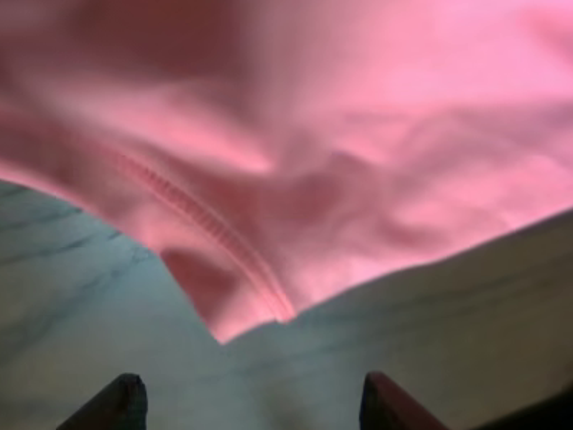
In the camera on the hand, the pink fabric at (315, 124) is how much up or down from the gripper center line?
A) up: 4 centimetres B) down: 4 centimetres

A

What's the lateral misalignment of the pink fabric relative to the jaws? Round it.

Right: 2 centimetres.

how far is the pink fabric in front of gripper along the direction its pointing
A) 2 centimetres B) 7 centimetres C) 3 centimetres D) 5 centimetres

D

